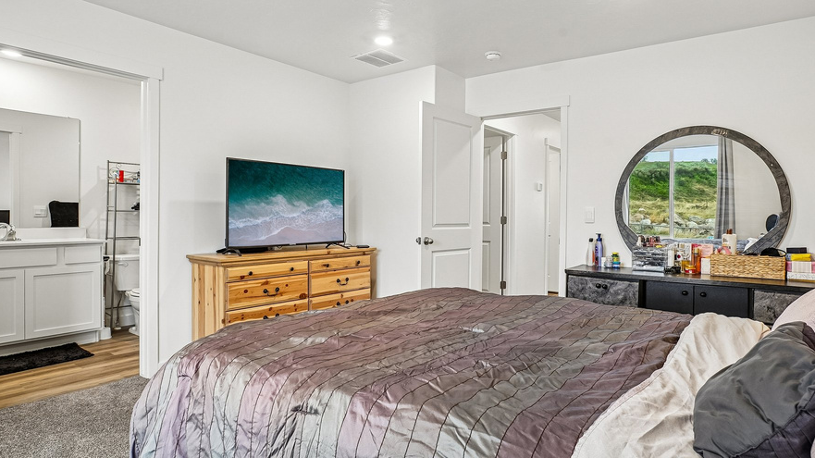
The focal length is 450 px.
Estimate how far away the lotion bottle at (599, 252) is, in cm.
356.0
